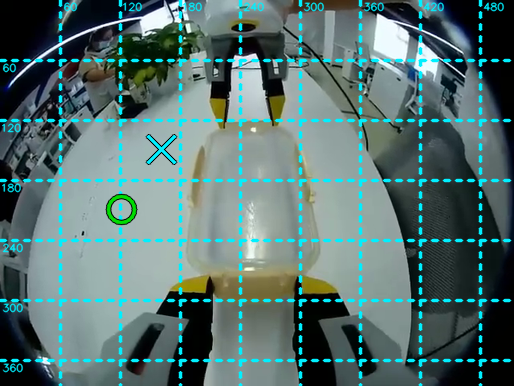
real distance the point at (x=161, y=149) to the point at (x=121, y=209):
5.9 in
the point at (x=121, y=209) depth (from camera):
9.3 in
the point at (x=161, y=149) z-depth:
12.1 in
